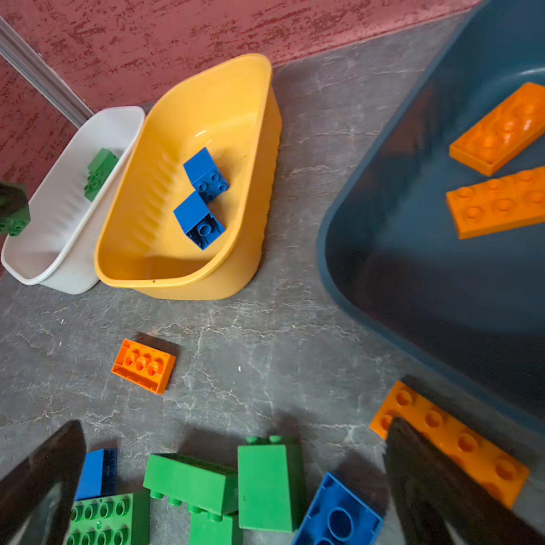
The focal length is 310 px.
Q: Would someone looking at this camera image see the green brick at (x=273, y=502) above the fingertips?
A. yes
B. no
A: B. no
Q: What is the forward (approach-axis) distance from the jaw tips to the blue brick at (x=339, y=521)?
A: 2.6 centimetres
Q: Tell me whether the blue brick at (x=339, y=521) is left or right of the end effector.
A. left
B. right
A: B. right
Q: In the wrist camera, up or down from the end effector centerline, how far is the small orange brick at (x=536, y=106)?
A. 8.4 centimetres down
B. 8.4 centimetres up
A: B. 8.4 centimetres up
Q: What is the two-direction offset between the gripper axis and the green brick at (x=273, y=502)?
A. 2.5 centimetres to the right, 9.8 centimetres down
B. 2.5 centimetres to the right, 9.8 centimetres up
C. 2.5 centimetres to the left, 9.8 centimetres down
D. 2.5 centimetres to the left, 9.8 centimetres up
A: A. 2.5 centimetres to the right, 9.8 centimetres down
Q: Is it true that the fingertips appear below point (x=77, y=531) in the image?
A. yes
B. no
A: B. no
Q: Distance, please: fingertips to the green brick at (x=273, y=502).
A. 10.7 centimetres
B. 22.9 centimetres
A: A. 10.7 centimetres
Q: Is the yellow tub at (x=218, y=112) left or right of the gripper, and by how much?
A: 0.9 centimetres to the left
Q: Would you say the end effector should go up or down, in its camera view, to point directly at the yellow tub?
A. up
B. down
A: A. up
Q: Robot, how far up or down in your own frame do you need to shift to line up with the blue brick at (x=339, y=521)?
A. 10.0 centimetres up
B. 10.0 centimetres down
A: B. 10.0 centimetres down
